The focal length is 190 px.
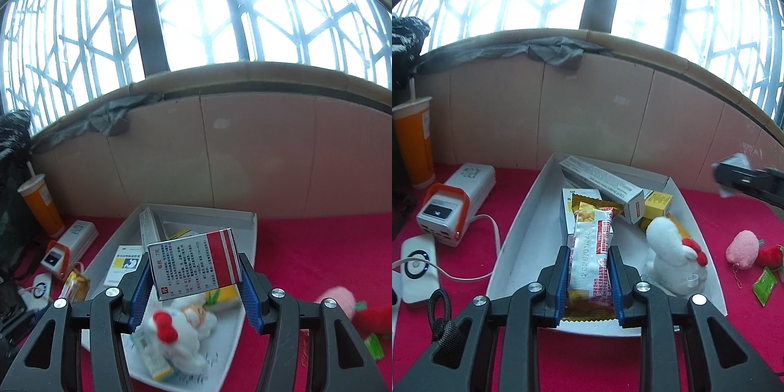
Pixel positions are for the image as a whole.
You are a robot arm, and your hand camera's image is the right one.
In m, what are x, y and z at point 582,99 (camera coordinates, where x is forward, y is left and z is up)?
(0.304, 0.010, 0.174)

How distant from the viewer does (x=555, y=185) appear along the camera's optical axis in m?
0.338

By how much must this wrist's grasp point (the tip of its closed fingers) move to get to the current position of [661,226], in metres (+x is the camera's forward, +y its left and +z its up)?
(0.036, -0.069, 0.011)

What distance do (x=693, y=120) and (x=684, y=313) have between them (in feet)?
1.303

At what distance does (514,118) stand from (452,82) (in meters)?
0.165

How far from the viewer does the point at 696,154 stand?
381mm

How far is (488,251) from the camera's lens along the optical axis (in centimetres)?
20.2

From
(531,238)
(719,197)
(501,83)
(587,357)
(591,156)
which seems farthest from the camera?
(719,197)

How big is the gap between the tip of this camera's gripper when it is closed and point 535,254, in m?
0.111

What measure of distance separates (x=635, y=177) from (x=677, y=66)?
27.2 cm

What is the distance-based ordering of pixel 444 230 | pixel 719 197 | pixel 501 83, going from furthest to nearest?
pixel 719 197, pixel 501 83, pixel 444 230

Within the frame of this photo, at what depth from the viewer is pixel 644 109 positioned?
32.0cm

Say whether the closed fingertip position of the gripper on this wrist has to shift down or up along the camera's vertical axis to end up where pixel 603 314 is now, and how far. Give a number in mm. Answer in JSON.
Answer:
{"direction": "down", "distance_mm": 26}

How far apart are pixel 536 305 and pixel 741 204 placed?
0.623 metres

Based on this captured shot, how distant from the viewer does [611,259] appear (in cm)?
10.0

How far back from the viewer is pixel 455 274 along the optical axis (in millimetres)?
163

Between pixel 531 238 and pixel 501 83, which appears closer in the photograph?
pixel 531 238

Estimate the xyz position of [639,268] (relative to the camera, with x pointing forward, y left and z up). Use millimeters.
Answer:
(220, -66, -93)

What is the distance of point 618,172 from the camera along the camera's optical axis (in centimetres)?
37.4

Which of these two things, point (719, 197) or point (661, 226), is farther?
point (719, 197)

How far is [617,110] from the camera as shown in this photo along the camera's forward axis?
0.319 metres

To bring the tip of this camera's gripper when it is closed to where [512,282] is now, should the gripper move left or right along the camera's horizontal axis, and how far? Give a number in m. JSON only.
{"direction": "left", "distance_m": 0.084}

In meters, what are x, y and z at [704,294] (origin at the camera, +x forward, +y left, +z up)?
(0.181, -0.152, -0.126)

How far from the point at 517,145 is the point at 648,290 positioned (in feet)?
1.139

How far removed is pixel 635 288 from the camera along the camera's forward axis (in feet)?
0.241
